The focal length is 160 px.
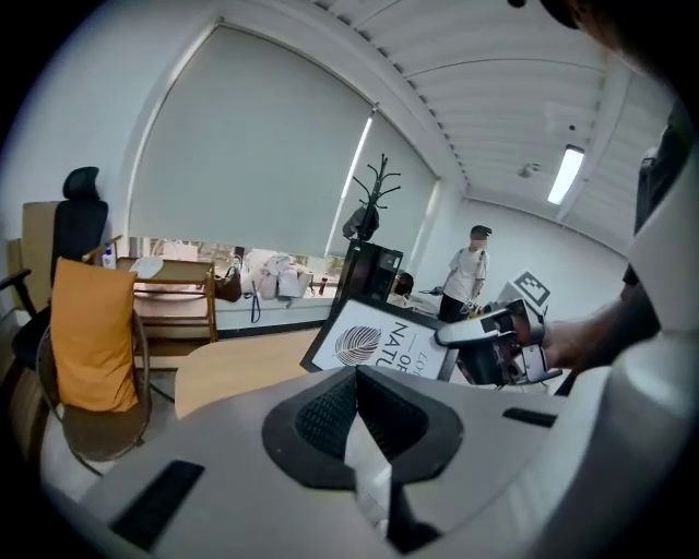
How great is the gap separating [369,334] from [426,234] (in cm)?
289.1

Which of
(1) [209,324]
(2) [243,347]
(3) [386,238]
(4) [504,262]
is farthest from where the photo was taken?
(4) [504,262]

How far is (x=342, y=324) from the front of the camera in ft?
0.814

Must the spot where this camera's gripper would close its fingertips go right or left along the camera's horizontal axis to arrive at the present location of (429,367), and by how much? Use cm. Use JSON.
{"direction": "right", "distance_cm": 9.0}

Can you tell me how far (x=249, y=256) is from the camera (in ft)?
4.371

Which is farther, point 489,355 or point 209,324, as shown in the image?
point 209,324

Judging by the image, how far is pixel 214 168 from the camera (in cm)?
84.5

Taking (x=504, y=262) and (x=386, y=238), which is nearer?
(x=386, y=238)

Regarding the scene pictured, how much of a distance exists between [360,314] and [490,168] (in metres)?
3.355

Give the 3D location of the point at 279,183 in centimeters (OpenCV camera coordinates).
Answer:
(-61.5, -81.0, 118.9)

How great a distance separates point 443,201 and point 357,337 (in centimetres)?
315.1

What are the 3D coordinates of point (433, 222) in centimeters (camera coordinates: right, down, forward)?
(138.2, -102.2, 260.1)

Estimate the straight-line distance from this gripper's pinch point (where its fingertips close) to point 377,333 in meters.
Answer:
0.122

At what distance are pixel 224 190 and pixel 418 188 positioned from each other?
2500 mm

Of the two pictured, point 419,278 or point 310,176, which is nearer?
point 310,176

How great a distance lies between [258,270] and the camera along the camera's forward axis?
126.2 centimetres

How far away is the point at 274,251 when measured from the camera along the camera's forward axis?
4.598ft

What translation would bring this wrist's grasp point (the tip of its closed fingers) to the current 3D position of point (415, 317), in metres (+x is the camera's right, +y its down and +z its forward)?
(0.081, -0.002, 0.115)

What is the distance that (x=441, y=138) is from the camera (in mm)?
1700

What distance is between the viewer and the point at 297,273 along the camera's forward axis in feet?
4.806

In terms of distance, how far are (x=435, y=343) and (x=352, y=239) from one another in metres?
1.385

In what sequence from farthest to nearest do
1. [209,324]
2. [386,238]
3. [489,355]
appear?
[386,238]
[209,324]
[489,355]

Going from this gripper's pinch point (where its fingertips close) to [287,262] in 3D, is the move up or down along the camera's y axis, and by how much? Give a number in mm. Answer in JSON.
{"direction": "up", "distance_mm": 219}

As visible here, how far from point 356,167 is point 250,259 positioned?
1.400 metres

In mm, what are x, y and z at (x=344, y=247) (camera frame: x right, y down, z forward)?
(-98, -391, 1875)

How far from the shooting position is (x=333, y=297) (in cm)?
177.4

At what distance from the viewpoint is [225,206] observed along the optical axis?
1.012 metres
